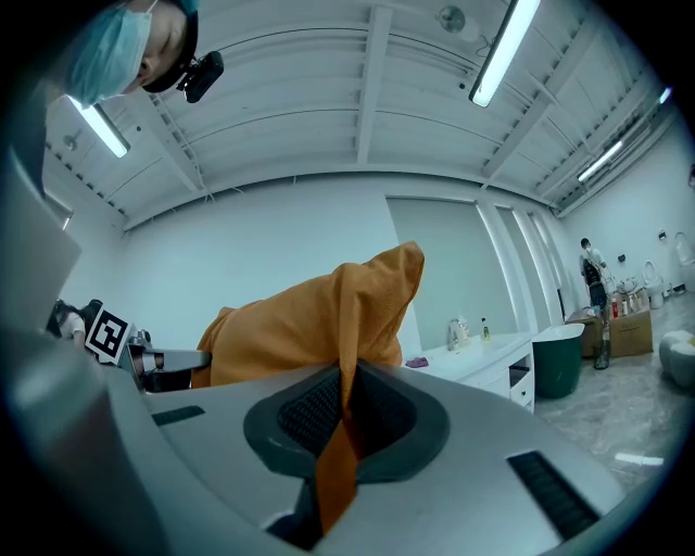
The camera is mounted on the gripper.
Input: Tell me by how much pixel (443, 188) is farther from the camera than pixel (476, 357). Reply in plain English.
Output: The gap is 3.2 ft.
Input: Could you estimate how far pixel (300, 209) is from the camera? Reply in plain English.
Output: That's 5.0 ft.
Input: does pixel (310, 219) exceed 4 ft in distance from the camera
True or false?
Output: True.
Input: Of the two, pixel (205, 279) and pixel (442, 197), which one is farther back? Reply in plain English.
Output: Pixel (442, 197), I'd say.
Input: Estimate the real-world distance between pixel (300, 209) and pixel (407, 336). Reply in plain English.
Output: My estimate is 5.1 ft.
